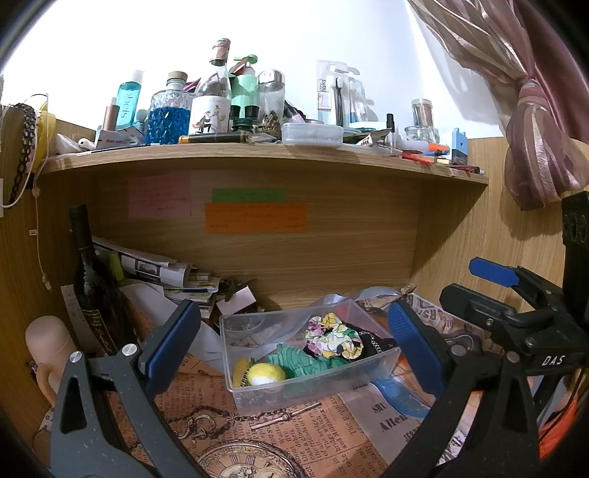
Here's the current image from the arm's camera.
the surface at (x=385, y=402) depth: 25 cm
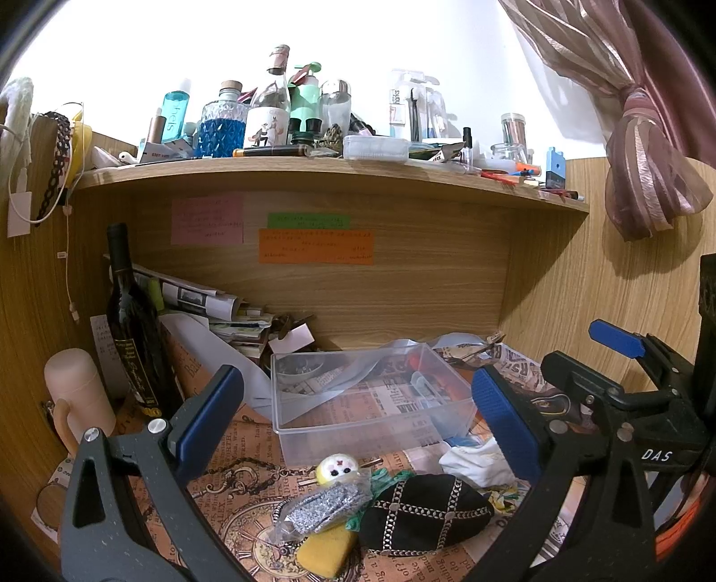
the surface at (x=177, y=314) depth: 31 cm
